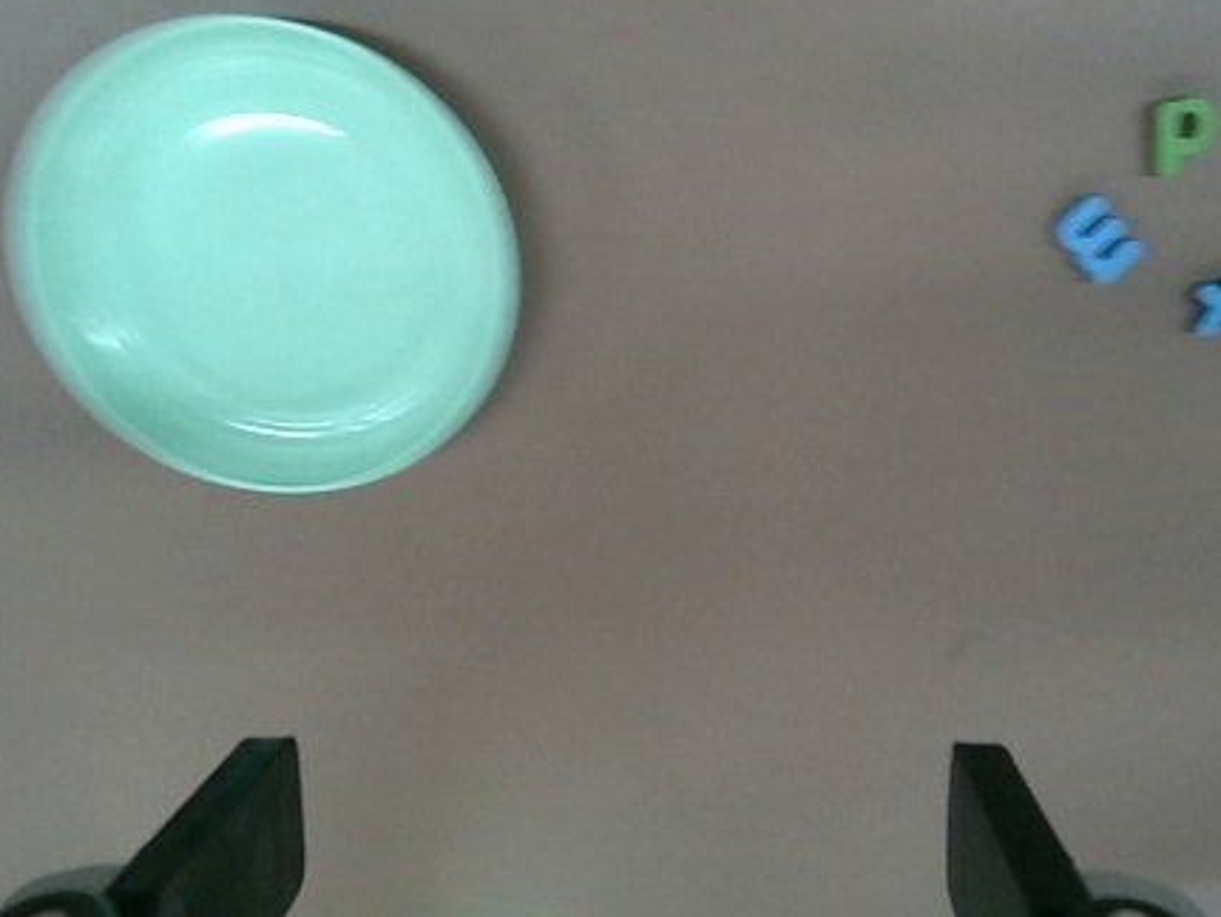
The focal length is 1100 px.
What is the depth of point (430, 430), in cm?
47.9
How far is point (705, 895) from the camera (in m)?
0.61
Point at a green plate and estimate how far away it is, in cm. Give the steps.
Pixel: (265, 262)
Endpoints: (9, 255), (515, 255)
Size in pixels = 515 - 9 = 506 px
Real size ≈ 20.3 cm
Depth = focal length × real size / size in pixels = 1100 × 20.3 / 506 = 44.1 cm
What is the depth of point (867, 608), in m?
0.55
